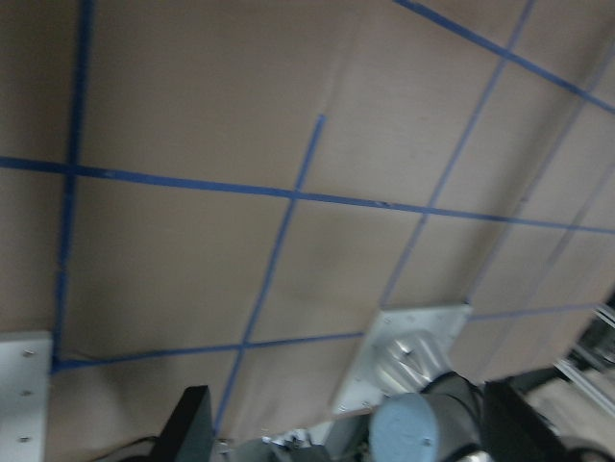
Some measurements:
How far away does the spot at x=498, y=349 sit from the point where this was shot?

around 1.14m

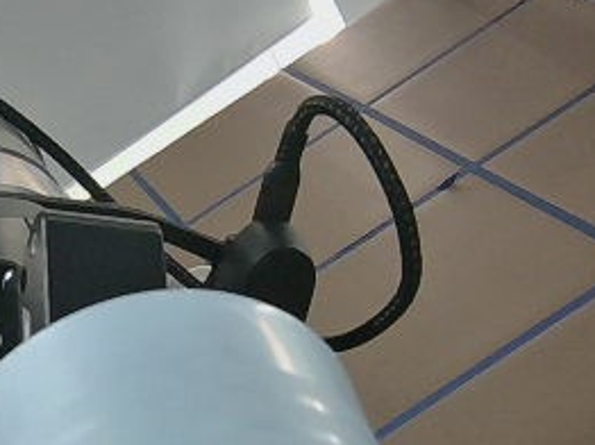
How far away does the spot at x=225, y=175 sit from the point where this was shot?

around 1.22m

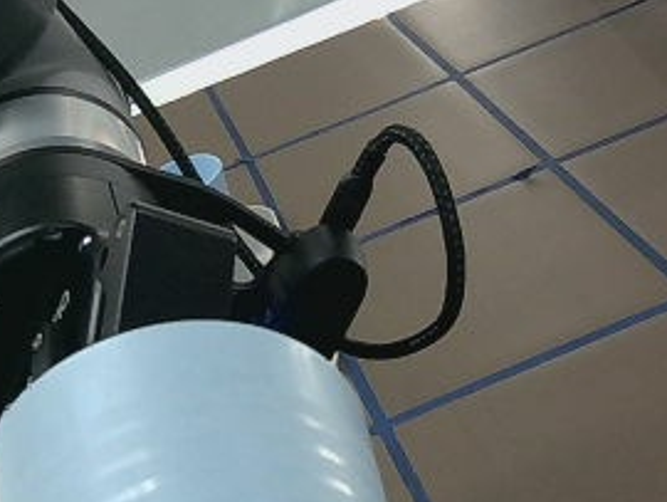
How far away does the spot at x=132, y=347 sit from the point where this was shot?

around 0.20m

